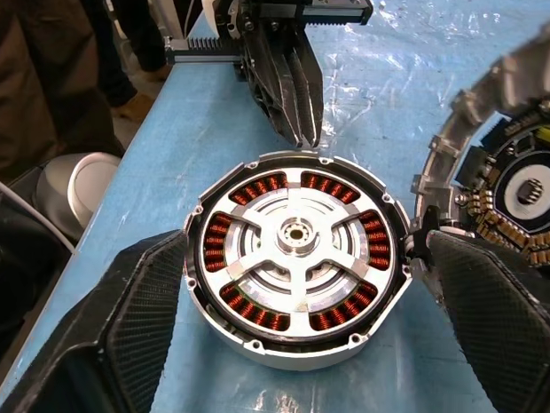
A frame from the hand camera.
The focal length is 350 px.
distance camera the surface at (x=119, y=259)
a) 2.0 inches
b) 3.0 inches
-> b) 3.0 inches
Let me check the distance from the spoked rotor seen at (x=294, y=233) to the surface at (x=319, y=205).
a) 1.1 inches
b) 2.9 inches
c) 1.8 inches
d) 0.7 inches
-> d) 0.7 inches
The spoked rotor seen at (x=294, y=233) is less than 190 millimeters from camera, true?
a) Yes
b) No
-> a) Yes
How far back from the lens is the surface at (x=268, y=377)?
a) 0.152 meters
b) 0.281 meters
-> a) 0.152 meters
